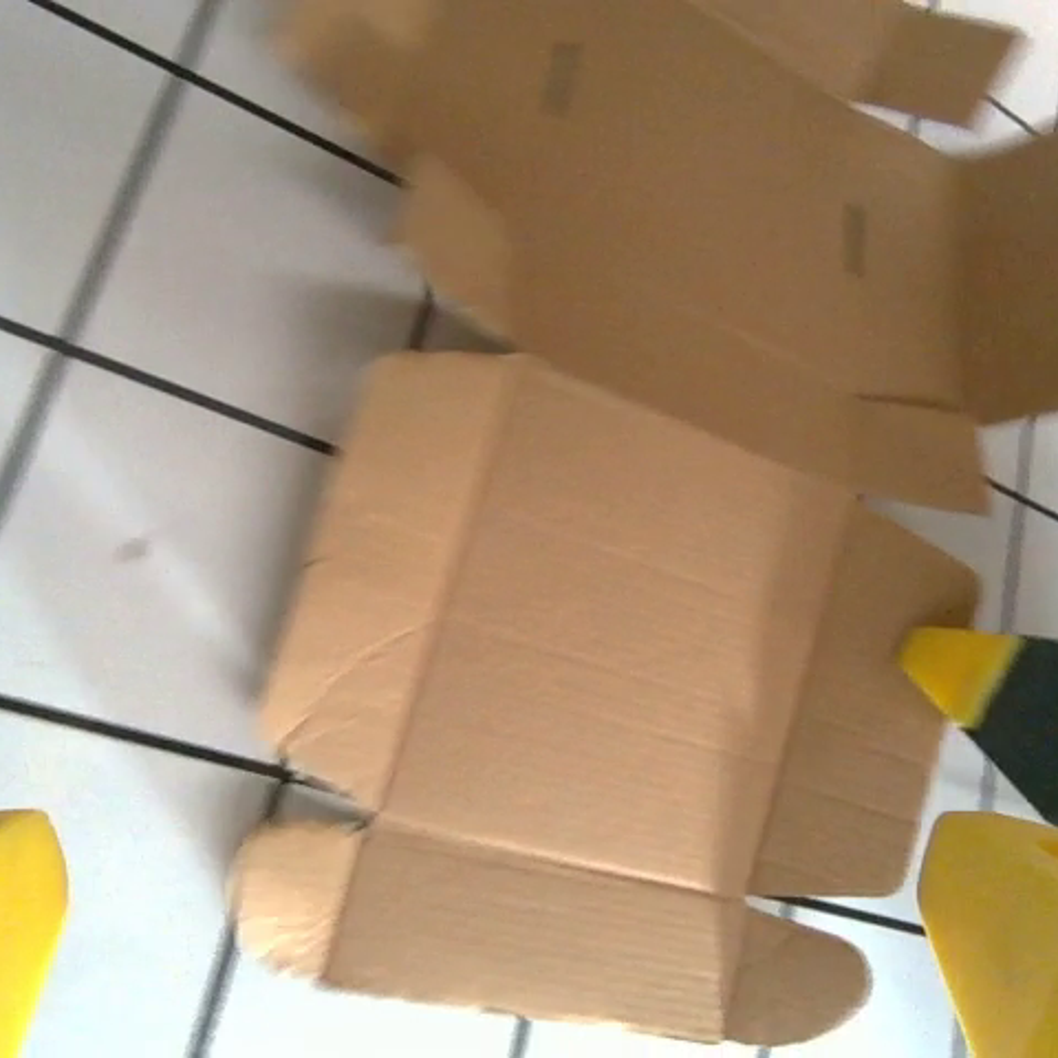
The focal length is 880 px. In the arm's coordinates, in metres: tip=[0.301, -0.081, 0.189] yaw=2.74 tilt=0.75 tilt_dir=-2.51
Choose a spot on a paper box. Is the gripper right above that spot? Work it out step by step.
Paper box: pixel (596, 638)
Spot straight below the gripper: (220, 740)
Offset right in the picture ≈ 0.116 m
Offset up in the picture ≈ 0.032 m
Picture right, in the arm's axes = (cos(yaw), sin(yaw)) = (cos(2.74), sin(2.74)) = (-0.920, 0.391)
Picture up, in the arm's axes = (-sin(yaw), cos(yaw)) = (-0.391, -0.920)
Move = offset right × picture right + offset up × picture up = 0.116 × (-0.920, 0.391) + 0.032 × (-0.391, -0.920) = (-0.119, 0.016) m
Target = tip + move = (0.301, -0.081) + (-0.119, 0.016) = (0.182, -0.065) m
Length of the move = √((-0.119)² + 0.016²) = 0.120 m
Lined up (within 0.02 m)? 0.120 ≥ 0.02, so no
